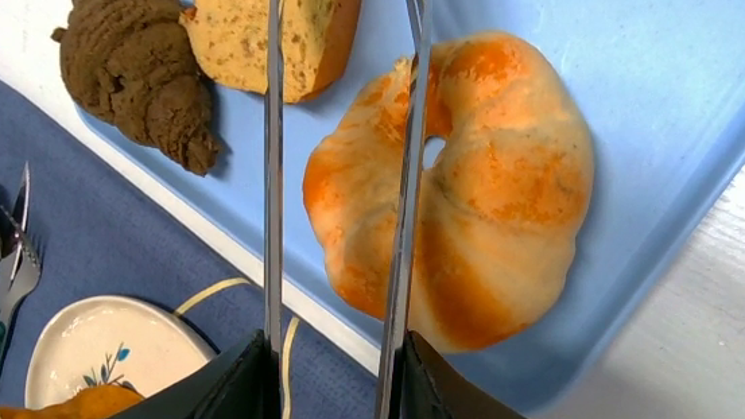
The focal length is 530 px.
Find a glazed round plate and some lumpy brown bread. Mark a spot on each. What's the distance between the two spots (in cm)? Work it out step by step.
Glazed round plate: pixel (107, 338), depth ≈ 32.2 cm
Lumpy brown bread: pixel (131, 72), depth ≈ 23.2 cm
Offset across the image ≈ 13.8 cm
Depth offset = 32.2 - 23.2 = 9.0 cm
Distance = sqrt(offset across the image^2 + depth offset^2) = sqrt(13.8^2 + 9.0^2) = 16.5 cm
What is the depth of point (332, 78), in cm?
21.8
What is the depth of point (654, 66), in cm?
17.0
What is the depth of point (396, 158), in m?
0.20
